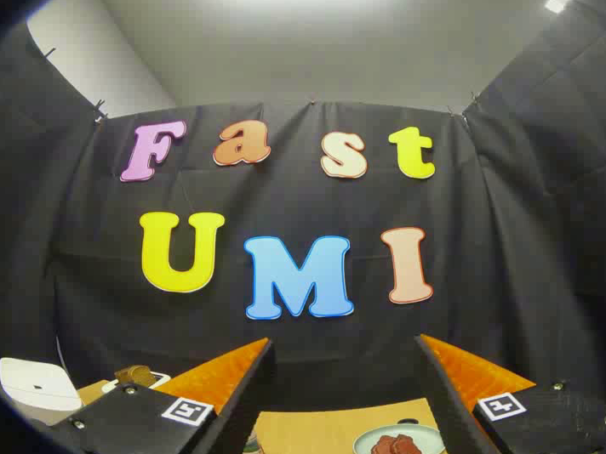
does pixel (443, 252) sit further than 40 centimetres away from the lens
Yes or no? yes
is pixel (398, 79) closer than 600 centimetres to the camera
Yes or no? yes
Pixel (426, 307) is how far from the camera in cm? 89.8
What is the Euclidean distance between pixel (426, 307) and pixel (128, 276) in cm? 114.4
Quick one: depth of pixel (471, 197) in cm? 101.8
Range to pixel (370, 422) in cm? 55.4
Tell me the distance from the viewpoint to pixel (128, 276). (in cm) 90.3
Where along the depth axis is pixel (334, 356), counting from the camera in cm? 84.3
